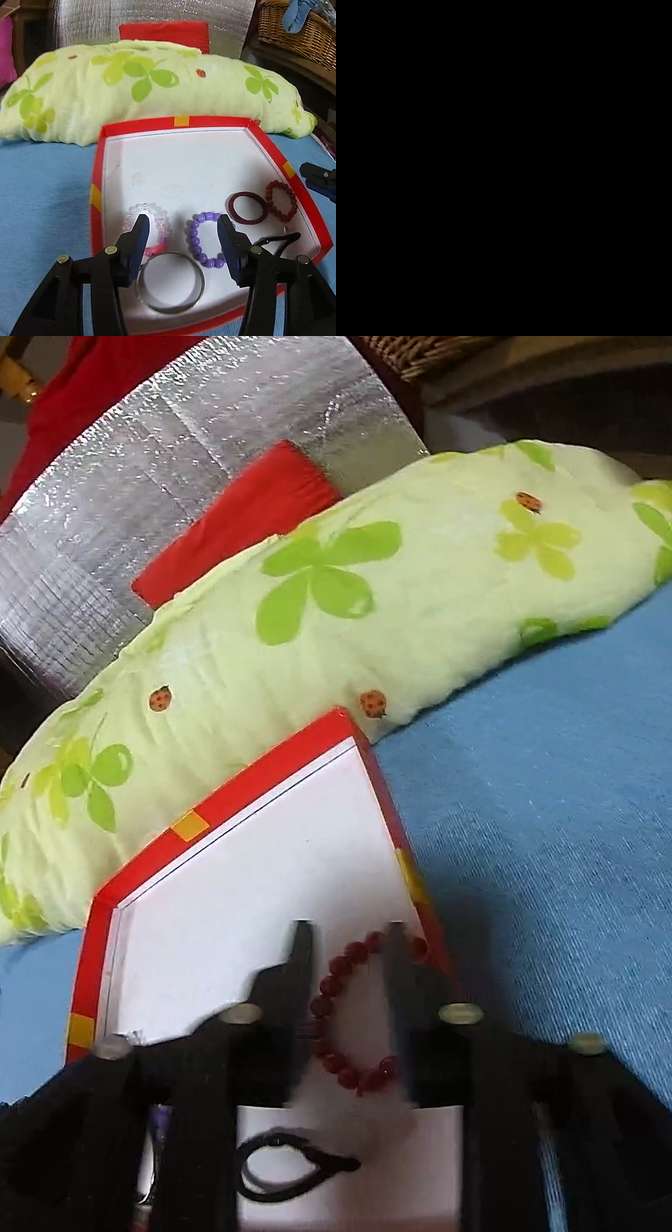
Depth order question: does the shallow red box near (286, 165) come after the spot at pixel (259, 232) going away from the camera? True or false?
True.
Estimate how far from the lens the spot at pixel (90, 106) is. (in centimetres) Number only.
22.3
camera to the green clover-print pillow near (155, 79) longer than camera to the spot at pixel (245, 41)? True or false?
False.
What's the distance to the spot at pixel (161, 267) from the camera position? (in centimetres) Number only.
13.6
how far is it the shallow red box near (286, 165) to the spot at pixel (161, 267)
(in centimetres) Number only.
22.6
